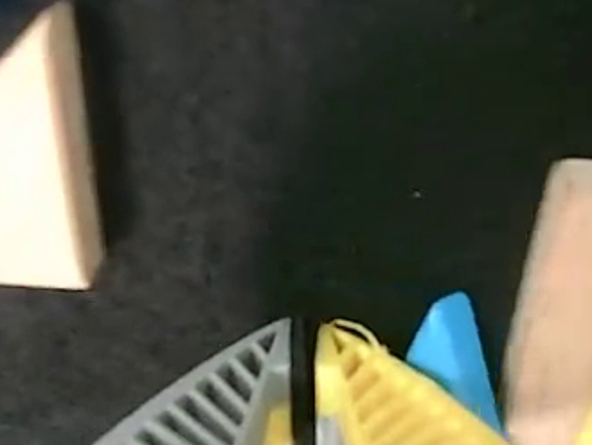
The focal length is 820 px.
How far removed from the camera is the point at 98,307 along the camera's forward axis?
0.12m

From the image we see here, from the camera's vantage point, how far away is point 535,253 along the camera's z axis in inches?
4.07

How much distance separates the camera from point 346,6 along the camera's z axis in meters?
0.09

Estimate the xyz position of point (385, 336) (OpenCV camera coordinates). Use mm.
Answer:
(13, 16, 114)

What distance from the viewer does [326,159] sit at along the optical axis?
0.10 meters

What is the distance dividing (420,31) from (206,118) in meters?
0.03

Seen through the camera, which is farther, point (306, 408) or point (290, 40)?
point (306, 408)

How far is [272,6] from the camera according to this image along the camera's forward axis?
0.297 ft

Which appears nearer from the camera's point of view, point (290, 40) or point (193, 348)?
point (290, 40)

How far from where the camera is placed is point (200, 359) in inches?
4.68

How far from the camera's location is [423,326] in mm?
112

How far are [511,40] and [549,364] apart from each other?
0.04m

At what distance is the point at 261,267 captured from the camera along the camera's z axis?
0.359 ft

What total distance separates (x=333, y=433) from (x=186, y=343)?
25mm

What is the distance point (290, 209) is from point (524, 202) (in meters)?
0.03

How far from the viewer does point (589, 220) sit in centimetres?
9.8

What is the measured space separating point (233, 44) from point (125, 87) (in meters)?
0.01

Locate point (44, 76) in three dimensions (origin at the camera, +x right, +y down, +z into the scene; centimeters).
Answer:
(-2.7, -1.6, 9.1)

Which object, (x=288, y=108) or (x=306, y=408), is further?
(x=306, y=408)

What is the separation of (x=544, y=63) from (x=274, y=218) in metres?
0.04

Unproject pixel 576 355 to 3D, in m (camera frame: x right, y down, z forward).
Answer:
(0.038, 0.018, 0.108)
